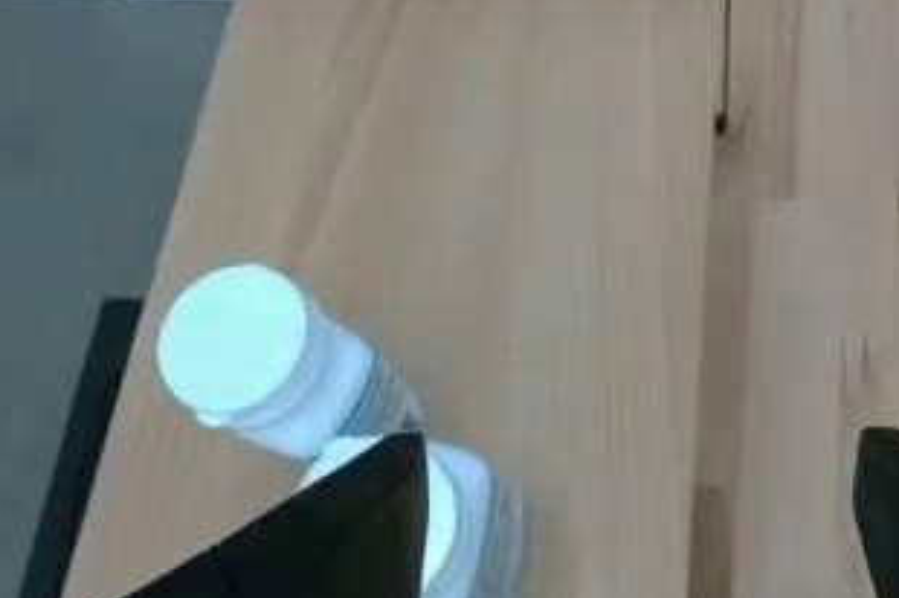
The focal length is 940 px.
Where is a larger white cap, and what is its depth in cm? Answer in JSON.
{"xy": [233, 335], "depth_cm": 22.5}
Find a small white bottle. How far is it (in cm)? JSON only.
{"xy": [477, 506], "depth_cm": 22.3}
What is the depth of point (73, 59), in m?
1.626
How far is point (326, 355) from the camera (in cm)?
23.3
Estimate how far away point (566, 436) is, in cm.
29.5
